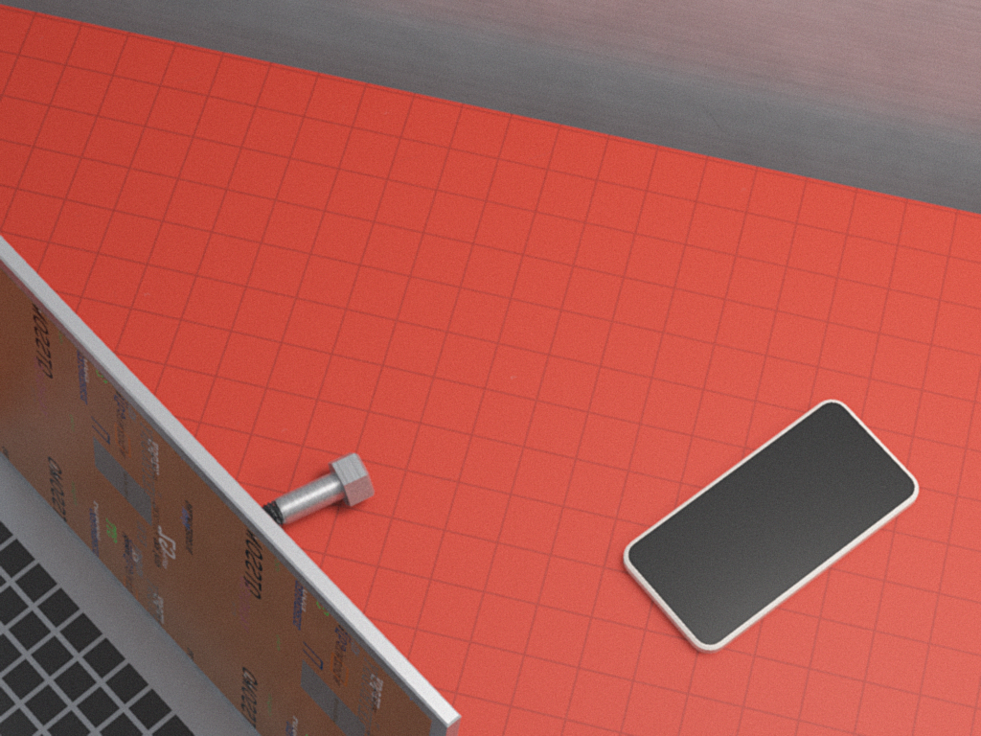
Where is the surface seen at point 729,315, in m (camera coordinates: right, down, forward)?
(0.134, -0.029, 1.437)

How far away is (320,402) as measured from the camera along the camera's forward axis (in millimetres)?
1412

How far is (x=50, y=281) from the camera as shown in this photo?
144.7 cm

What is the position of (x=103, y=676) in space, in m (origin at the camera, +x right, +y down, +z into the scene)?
(-0.200, 0.159, 1.325)

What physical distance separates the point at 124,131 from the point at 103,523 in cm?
28.7

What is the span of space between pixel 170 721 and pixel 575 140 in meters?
0.418

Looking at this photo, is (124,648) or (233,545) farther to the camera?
(124,648)

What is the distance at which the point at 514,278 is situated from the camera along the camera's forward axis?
4.751ft

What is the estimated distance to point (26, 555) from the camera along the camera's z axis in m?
1.356

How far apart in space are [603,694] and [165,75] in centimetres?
45.9

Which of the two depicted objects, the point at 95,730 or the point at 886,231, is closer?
the point at 95,730

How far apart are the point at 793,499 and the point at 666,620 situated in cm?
9.7

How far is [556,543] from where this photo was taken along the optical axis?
4.506ft

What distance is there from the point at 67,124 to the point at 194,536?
38.2cm

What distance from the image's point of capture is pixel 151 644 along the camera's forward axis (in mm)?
1334

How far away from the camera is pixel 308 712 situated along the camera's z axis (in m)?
1.221

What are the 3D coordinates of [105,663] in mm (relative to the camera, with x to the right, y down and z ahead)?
(-199, 153, 1328)

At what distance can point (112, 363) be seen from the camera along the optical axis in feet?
3.833

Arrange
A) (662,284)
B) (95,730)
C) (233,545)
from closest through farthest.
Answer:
(233,545), (95,730), (662,284)

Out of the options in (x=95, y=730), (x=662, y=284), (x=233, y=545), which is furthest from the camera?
(x=662, y=284)

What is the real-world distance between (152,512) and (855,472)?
0.390m

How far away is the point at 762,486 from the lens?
4.528ft

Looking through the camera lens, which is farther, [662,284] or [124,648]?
[662,284]
